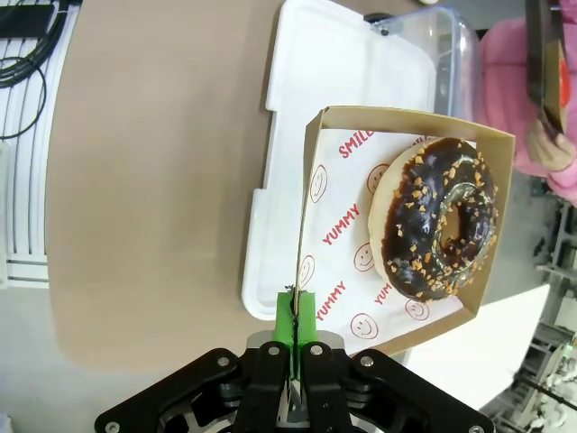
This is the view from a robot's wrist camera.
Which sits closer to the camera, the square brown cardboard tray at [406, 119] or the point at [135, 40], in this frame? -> It looks like the square brown cardboard tray at [406, 119] is nearer.
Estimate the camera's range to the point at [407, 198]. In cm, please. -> It's about 15.7 centimeters away.
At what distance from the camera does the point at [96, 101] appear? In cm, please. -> About 30.8 centimeters.
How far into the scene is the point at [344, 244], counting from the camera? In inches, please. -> 7.1 inches.
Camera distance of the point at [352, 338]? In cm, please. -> Close to 19.1 centimeters.
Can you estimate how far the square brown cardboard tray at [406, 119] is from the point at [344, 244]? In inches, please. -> roughly 3.0 inches
